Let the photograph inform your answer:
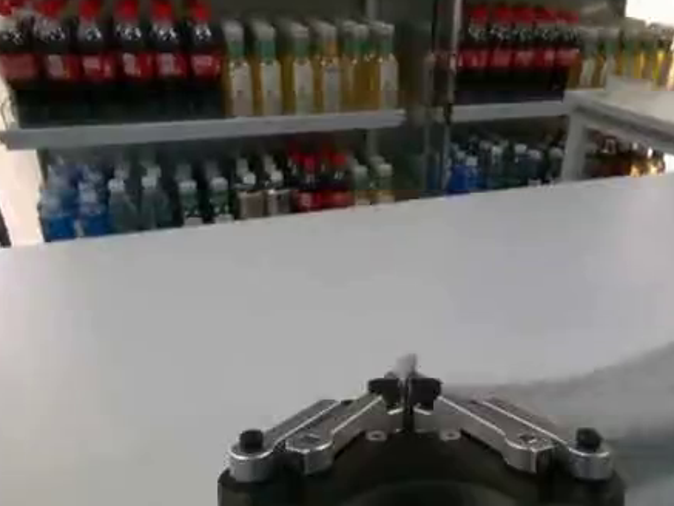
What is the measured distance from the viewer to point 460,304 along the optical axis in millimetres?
376

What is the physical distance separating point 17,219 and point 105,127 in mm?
824

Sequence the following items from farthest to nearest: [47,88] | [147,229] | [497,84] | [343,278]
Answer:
[497,84] > [147,229] > [47,88] > [343,278]

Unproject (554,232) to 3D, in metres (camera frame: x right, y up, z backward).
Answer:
(0.216, 0.021, -0.491)

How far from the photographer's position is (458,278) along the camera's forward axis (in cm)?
41.2

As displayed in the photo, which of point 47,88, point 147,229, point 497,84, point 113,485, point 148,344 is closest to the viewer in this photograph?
point 113,485

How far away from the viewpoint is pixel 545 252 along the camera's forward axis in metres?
0.450

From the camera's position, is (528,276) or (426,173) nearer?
(528,276)

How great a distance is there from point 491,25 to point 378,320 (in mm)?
1208

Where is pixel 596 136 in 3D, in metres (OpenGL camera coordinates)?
(0.818, 0.367, -1.549)

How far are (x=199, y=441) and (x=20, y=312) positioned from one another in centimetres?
19.5

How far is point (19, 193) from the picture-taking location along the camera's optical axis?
1.640 metres

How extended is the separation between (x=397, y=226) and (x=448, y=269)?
0.093 meters

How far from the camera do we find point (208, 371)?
31.4 cm

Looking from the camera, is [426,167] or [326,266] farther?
[426,167]

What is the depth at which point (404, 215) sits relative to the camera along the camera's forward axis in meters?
0.526

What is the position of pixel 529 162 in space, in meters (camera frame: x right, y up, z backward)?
(0.576, 0.269, -1.481)

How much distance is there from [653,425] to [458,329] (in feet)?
0.423

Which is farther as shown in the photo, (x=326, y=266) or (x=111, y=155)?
(x=111, y=155)

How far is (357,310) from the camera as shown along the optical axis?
36.9cm

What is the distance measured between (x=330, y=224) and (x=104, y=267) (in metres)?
0.204

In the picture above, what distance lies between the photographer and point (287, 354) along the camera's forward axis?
327 millimetres

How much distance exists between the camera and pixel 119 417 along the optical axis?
0.282m
